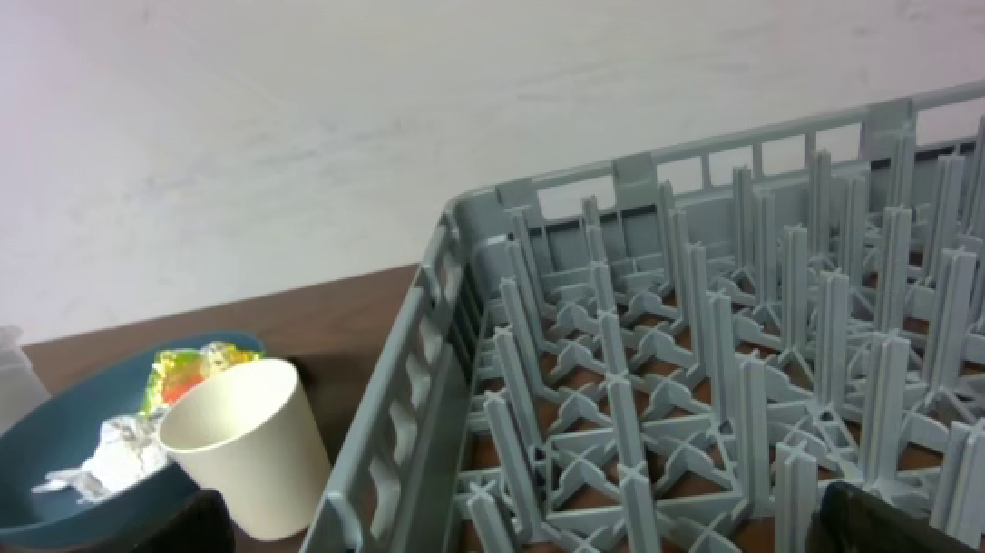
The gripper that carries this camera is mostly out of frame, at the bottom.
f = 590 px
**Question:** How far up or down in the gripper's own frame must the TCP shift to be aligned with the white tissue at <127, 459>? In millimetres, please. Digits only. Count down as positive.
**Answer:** 180

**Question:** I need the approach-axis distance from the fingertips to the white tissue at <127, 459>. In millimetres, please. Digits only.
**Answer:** 253

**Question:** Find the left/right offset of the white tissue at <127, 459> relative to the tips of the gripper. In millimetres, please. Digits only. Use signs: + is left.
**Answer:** 266

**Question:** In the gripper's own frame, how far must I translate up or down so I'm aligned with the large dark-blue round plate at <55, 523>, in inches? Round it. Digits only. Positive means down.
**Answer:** 7

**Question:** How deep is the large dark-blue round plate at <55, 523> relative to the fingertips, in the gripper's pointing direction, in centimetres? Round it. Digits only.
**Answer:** 18

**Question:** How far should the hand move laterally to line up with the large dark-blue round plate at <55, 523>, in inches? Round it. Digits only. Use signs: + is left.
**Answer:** 10

